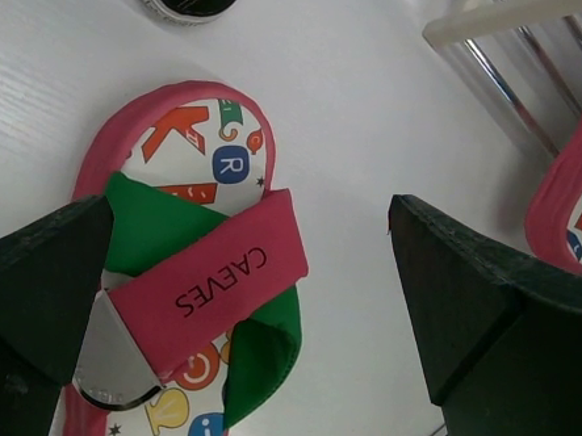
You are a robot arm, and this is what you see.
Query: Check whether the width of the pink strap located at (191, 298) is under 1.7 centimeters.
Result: No
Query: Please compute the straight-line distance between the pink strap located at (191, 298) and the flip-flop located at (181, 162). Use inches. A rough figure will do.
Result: About 3 inches
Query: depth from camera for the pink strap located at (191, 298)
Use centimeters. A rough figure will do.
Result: About 23 centimeters
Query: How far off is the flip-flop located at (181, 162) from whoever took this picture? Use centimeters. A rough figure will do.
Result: About 27 centimeters
